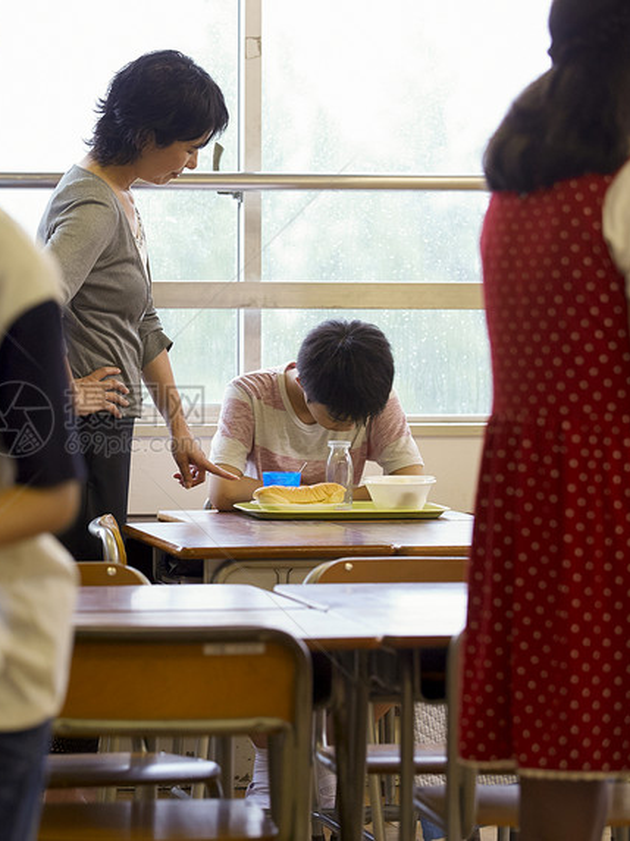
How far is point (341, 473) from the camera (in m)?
6.032
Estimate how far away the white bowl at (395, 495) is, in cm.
584.6
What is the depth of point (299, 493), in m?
5.935
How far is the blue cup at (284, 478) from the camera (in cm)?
603.5
